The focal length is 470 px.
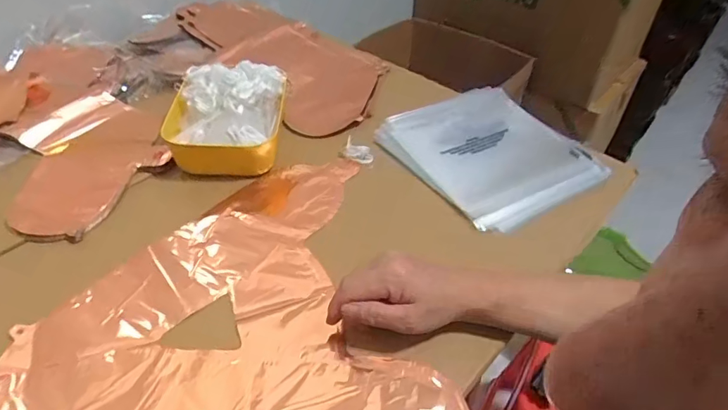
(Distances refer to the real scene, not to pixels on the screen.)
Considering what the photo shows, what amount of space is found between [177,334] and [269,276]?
0.335 ft

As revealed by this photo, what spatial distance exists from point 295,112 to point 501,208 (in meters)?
0.329

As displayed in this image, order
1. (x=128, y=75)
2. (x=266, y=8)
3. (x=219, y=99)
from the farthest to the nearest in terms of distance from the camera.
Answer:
(x=266, y=8) > (x=128, y=75) > (x=219, y=99)

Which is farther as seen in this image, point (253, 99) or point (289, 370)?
point (253, 99)

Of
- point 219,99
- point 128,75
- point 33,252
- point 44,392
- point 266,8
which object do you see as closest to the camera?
point 44,392

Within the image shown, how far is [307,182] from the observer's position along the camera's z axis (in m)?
0.586

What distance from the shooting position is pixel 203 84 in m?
0.597

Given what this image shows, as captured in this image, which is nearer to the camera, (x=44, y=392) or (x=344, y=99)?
(x=44, y=392)

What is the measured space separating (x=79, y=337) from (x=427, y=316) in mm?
318

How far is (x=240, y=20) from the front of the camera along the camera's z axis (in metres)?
0.819

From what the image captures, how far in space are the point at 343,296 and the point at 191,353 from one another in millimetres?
146

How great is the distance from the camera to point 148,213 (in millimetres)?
548

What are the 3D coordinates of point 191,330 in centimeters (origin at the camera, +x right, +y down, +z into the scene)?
(-16.0, 11.7, 43.4)

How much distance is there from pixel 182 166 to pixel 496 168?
15.52 inches

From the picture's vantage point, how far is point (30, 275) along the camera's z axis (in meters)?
0.484

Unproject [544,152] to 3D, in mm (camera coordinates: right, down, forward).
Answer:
(242, -70, 625)

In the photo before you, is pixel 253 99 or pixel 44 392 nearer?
pixel 44 392

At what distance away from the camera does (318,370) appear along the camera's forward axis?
1.339ft

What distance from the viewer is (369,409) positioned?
385mm

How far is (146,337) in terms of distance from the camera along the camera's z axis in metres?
0.432

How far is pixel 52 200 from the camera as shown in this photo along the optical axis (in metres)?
0.545

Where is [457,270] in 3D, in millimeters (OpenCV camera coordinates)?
(88, 61, 434)

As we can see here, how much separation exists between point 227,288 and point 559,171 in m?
0.432
